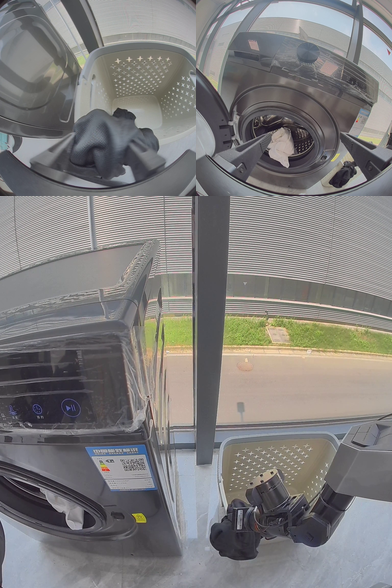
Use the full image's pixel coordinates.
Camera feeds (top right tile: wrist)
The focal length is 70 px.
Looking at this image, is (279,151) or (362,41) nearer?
(279,151)

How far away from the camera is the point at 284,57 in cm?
17.7

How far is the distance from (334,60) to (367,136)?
50.43 inches

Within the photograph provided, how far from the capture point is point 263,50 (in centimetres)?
18.1

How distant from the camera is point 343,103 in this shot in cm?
19.2

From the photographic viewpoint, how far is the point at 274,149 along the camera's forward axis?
1.049ft

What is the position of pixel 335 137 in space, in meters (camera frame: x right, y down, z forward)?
(0.149, 0.147, 0.220)

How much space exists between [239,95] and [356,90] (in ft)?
1.257

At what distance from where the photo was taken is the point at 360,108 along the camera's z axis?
185 millimetres

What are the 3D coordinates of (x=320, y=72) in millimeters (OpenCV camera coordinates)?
(67, -69, 176)

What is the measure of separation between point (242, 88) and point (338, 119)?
1.083 feet

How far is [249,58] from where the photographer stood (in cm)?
19.5

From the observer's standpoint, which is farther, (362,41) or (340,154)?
(362,41)

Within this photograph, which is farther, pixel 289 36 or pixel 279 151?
pixel 279 151

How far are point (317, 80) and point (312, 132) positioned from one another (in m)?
0.171

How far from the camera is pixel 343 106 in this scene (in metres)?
0.194

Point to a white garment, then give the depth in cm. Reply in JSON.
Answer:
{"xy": [281, 147], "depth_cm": 33.2}

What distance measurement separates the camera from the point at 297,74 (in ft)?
0.622
